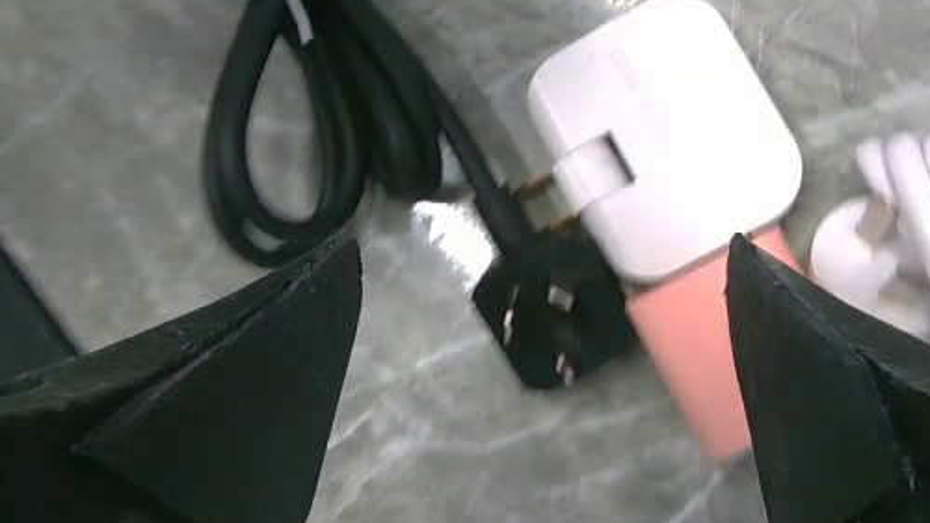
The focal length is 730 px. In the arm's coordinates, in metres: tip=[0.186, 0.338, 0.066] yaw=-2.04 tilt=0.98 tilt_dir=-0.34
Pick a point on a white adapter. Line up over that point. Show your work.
White adapter: at (659, 125)
Spot straight below the gripper: (567, 255)
Gap right in the picture ~ 0.022 m
Gap up in the picture ~ 0.032 m
Picture right, in the arm's axes = (cos(yaw), sin(yaw)) = (cos(-2.04), sin(-2.04)) = (-0.452, -0.892)
Picture up, in the arm's axes = (-sin(yaw), cos(yaw)) = (0.892, -0.452)
Move = gap right * picture right + gap up * picture up = 0.022 * (-0.452, -0.892) + 0.032 * (0.892, -0.452) = (0.019, -0.034) m
New position = tip + move = (0.186, 0.338) + (0.019, -0.034) = (0.205, 0.304) m
Distance to move = sqrt(0.019**2 + (-0.034)**2) = 0.039 m
Lined up to begin with (within 0.02 m)? 0.039 >= 0.02, so no
